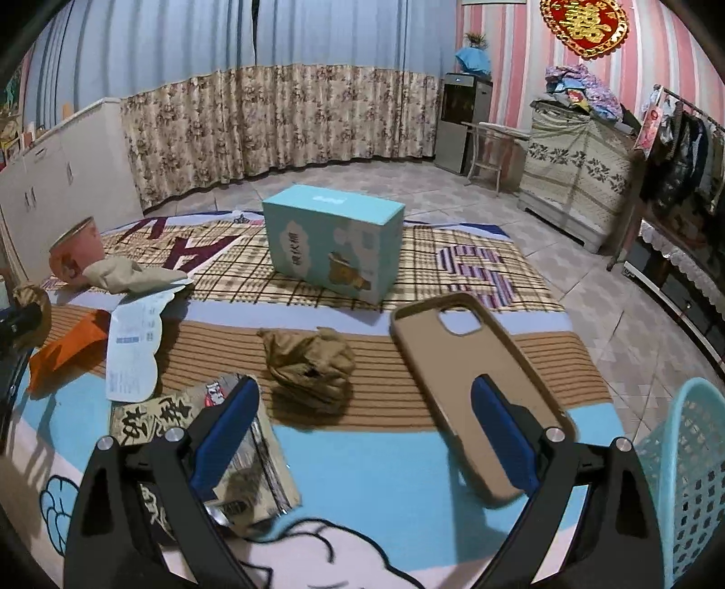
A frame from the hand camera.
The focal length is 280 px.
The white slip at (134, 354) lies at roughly 0.139 m from the camera.
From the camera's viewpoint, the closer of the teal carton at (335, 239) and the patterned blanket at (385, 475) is the patterned blanket.
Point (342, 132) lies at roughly 2.159 m from the camera.
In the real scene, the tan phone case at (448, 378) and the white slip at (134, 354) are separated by 0.209 m, point to point.
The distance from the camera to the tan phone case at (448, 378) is 0.161 m.
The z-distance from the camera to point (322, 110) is 1.946 m.
